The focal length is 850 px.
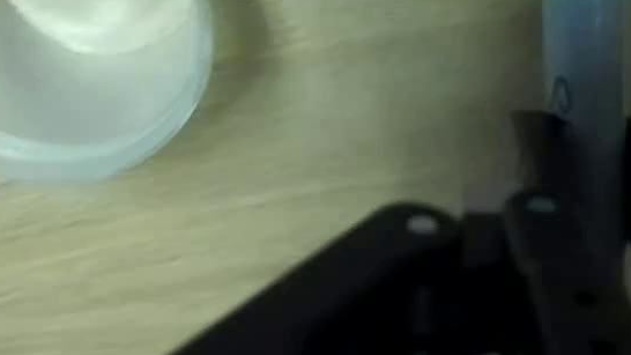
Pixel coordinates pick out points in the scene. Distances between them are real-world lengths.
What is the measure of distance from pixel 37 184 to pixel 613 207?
0.310m

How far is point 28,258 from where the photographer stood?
1.407 ft

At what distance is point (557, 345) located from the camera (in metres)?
0.089

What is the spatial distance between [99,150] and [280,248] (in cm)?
12.5

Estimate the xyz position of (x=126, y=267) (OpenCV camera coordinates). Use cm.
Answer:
(-8.9, 4.2, 42.8)

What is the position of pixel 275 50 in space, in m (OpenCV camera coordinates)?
(-0.017, -0.055, 0.365)

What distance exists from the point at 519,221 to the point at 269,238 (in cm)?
29.8

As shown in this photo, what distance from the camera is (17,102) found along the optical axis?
33.3 centimetres

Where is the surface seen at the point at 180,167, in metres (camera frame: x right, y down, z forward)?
(-0.060, -0.005, 0.397)

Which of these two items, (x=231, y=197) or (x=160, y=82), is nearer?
(x=160, y=82)

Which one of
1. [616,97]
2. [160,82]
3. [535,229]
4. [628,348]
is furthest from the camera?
[160,82]

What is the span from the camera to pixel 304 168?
394mm

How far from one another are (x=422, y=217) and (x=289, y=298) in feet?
0.081

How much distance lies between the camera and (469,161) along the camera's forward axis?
387mm

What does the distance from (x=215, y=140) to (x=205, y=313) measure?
9.7 centimetres

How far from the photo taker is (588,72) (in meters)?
0.159

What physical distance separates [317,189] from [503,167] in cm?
8.7

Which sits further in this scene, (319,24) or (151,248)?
(151,248)

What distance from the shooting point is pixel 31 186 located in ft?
1.345

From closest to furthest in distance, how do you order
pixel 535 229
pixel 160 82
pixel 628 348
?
pixel 628 348 → pixel 535 229 → pixel 160 82

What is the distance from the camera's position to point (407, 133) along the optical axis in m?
0.381

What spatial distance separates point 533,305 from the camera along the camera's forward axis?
3.84 inches
